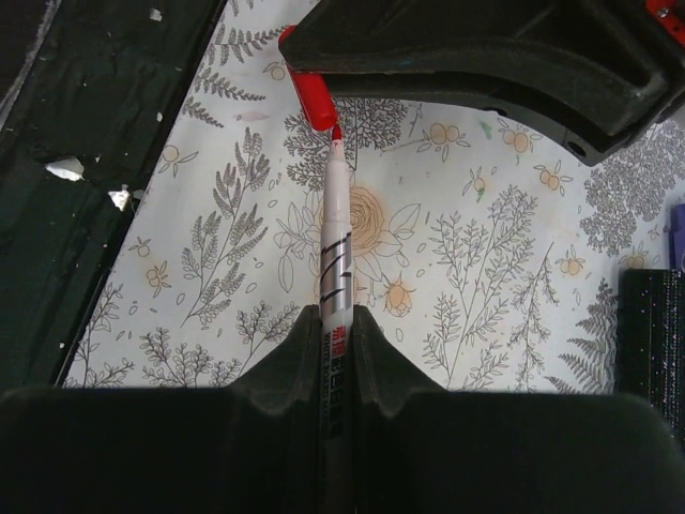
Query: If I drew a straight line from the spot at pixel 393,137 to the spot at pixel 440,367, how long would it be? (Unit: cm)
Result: 14.4 centimeters
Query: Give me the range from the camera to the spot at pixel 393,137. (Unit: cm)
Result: 25.0 centimeters
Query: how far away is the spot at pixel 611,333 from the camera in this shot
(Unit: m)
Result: 0.302 meters
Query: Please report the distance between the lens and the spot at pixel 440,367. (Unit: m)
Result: 0.263 meters
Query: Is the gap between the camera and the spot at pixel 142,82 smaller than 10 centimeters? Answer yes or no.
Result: no
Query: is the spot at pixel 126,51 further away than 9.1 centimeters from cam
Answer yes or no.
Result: yes
